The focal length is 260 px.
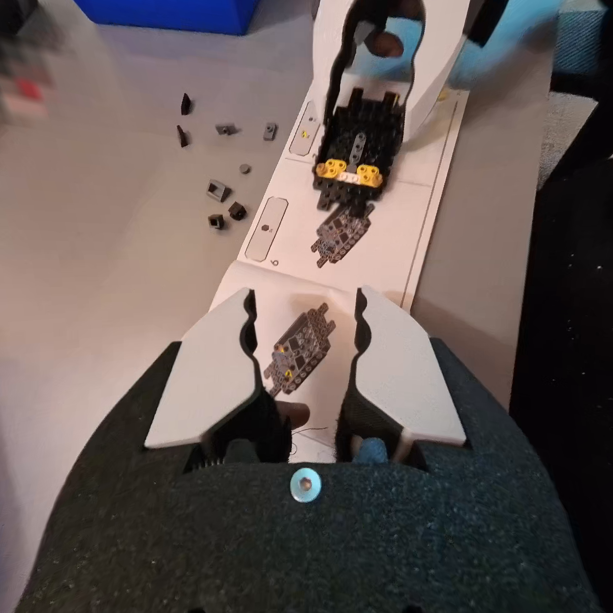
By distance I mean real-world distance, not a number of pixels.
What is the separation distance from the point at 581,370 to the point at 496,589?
6.70 inches

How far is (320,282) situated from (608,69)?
0.341 m

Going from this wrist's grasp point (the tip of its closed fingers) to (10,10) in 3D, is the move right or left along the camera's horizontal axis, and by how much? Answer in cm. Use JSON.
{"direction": "left", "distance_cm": 32.6}

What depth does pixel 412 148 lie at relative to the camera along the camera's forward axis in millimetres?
199

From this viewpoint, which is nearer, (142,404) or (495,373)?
(142,404)

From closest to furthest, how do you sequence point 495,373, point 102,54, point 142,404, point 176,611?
point 176,611 < point 142,404 < point 495,373 < point 102,54

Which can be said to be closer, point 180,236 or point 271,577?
point 271,577

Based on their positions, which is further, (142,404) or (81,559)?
(142,404)

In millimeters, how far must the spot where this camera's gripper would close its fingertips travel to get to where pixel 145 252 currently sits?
145

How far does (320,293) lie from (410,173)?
4.55 inches

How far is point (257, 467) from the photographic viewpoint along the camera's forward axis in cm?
5.3

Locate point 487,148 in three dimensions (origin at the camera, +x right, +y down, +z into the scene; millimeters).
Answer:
(136, -118, 193)

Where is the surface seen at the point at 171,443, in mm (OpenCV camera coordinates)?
(-32, 33, 61)

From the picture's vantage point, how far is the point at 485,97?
20.5 cm

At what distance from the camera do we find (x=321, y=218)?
19.3 centimetres

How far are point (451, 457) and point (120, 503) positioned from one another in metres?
0.070

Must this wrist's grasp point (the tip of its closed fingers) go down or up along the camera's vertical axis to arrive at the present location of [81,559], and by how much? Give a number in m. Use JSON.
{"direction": "down", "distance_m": 0.052}

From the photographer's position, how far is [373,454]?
5.8cm

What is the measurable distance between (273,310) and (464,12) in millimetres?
198

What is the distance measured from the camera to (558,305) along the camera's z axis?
0.160m

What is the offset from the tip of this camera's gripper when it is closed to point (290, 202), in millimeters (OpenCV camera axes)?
(-12, -72, 55)

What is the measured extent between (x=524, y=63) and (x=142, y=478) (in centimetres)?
35.0

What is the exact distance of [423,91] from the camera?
160 millimetres

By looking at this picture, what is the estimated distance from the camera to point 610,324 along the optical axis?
0.148m

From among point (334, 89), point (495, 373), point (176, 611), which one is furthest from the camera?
point (334, 89)

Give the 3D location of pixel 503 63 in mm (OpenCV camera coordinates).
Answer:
(161, -198, 210)

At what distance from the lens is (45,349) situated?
0.193 meters
